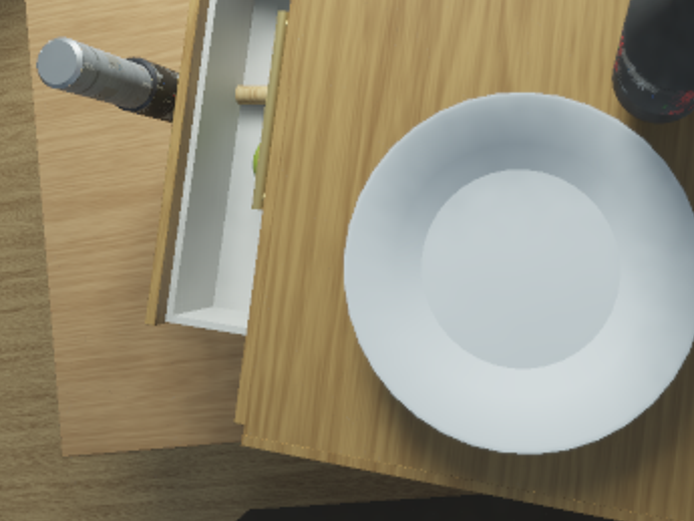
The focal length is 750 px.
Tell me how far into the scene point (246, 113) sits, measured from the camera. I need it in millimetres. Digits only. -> 967
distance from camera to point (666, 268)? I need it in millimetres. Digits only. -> 443
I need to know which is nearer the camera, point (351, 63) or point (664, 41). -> point (664, 41)
